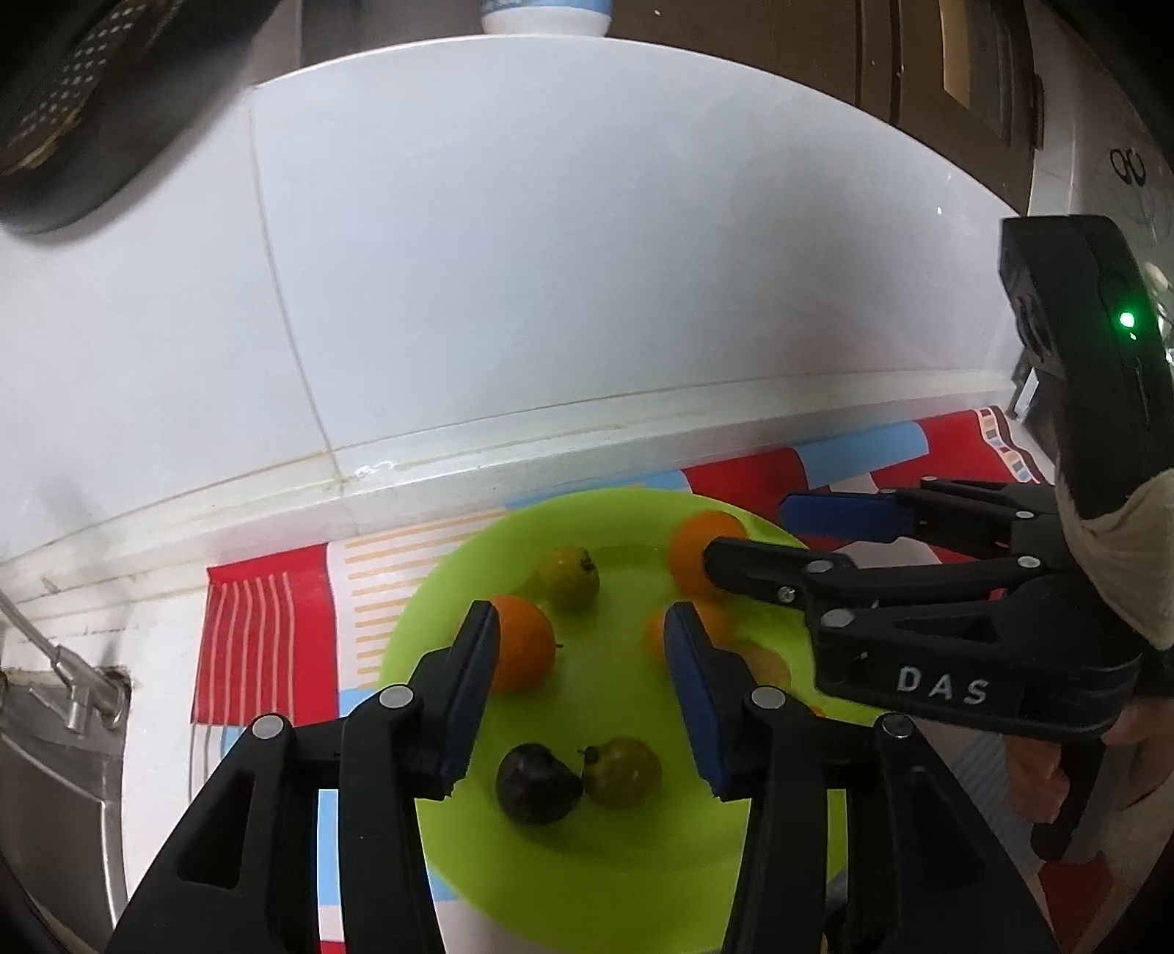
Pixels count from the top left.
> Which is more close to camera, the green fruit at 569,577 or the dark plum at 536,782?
I'd say the dark plum.
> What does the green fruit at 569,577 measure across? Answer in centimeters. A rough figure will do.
3 cm wide.
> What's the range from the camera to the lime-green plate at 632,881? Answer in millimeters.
About 113 mm.
